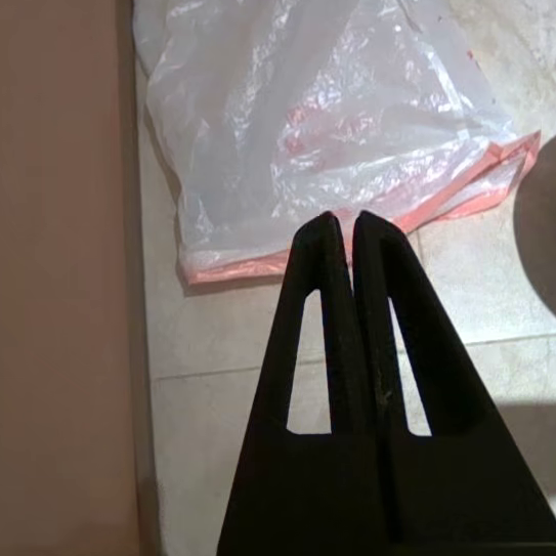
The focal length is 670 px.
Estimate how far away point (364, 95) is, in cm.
76.0
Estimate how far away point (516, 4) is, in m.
0.795
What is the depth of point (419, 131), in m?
0.758
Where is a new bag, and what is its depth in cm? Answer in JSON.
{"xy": [312, 94], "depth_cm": 72.9}
